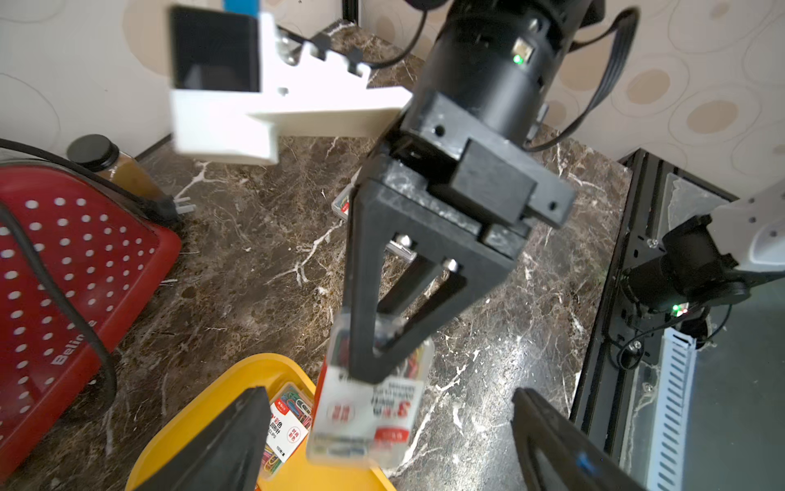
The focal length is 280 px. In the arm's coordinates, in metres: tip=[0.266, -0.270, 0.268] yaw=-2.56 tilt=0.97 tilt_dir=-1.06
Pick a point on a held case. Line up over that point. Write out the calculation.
Held case: at (365, 417)
Going straight down, the gripper lands at: (381, 401)
Offset right in the image ≈ -0.007 m
Offset up in the image ≈ -0.006 m
Image right, in the arm's axes = (cos(yaw), sin(yaw)) = (cos(-2.56), sin(-2.56)) = (-0.836, -0.549)
Image up, in the arm's axes = (-sin(yaw), cos(yaw)) = (0.549, -0.836)
Move = offset right × image right + offset up × image up = -0.007 × (-0.836, -0.549) + (-0.006) × (0.549, -0.836) = (0.003, 0.009) m
Target = tip + move = (0.266, -0.270) + (0.003, 0.009) = (0.269, -0.261) m
Length of the move = √(0.003² + 0.009²) = 0.009 m
Lined up before moving (within 0.02 m)? 0.009 < 0.02, so yes
